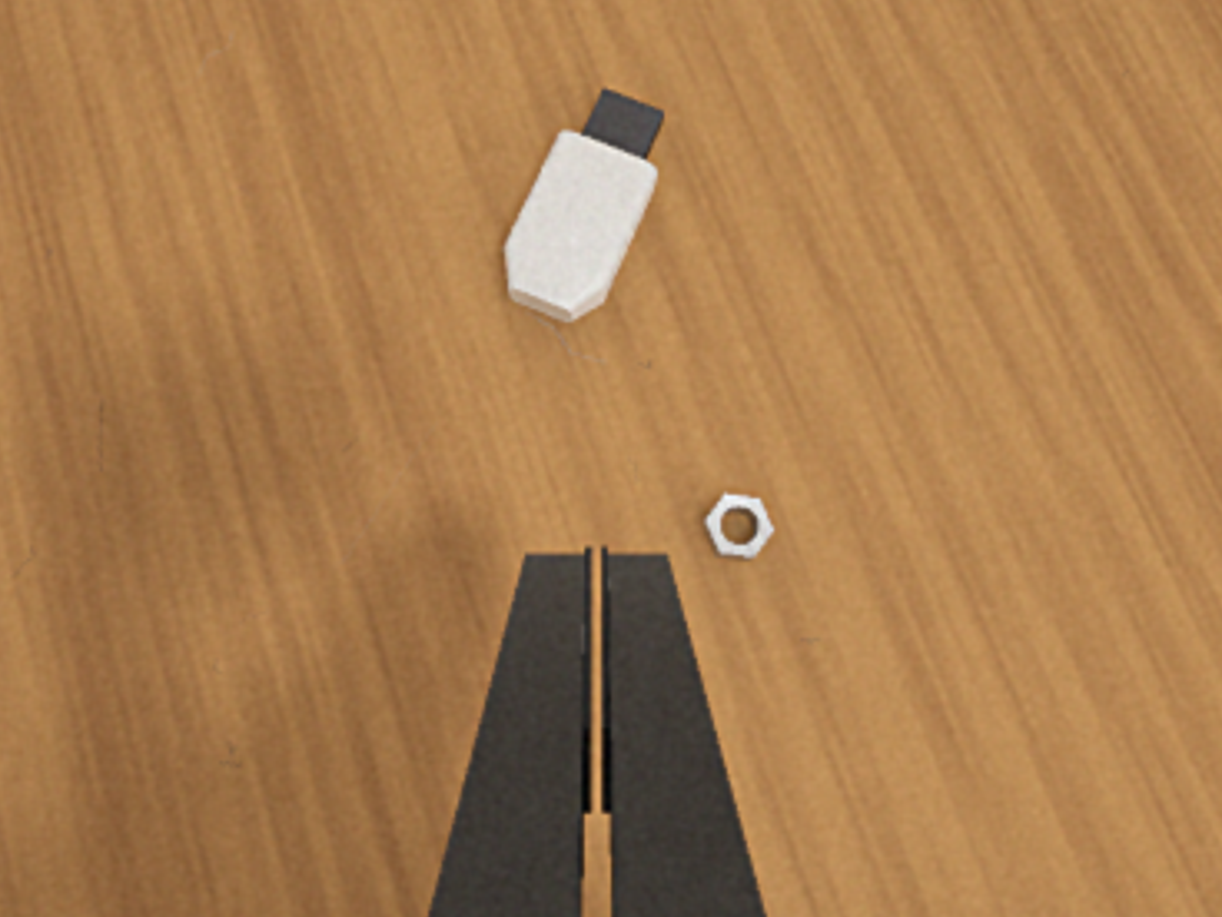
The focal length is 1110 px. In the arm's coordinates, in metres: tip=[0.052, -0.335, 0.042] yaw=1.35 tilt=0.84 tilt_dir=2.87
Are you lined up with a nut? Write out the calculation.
Nut: pixel (755, 519)
Where the gripper would land if lowered straight down: (571, 657)
Offset right in the image ≈ 0.030 m
Offset up in the image ≈ 0.022 m
Image right, in the arm's axes = (cos(yaw), sin(yaw)) = (cos(1.35), sin(1.35)) = (0.219, 0.976)
Image up, in the arm's axes = (-sin(yaw), cos(yaw)) = (-0.976, 0.219)
Move = offset right × image right + offset up × image up = 0.030 × (0.219, 0.976) + 0.022 × (-0.976, 0.219) = (-0.015, 0.034) m
New position = tip + move = (0.052, -0.335) + (-0.015, 0.034) = (0.037, -0.301) m
Distance to move = √((-0.015)² + 0.034²) = 0.037 m
Lined up (within 0.02 m)? 0.037 ≥ 0.02, so no
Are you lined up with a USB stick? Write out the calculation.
USB stick: pixel (582, 210)
Where the gripper would land if lowered straight down: (571, 657)
Offset right in the image ≈ 0.002 m
Offset up in the image ≈ 0.074 m
Image right, in the arm's axes = (cos(yaw), sin(yaw)) = (cos(1.35), sin(1.35)) = (0.219, 0.976)
Image up, in the arm's axes = (-sin(yaw), cos(yaw)) = (-0.976, 0.219)
Move = offset right × image right + offset up × image up = 0.002 × (0.219, 0.976) + 0.074 × (-0.976, 0.219) = (-0.072, 0.018) m
New position = tip + move = (0.052, -0.335) + (-0.072, 0.018) = (-0.020, -0.317) m
Distance to move = √((-0.072)² + 0.018²) = 0.074 m
Lined up (within 0.02 m)? 0.074 ≥ 0.02, so no
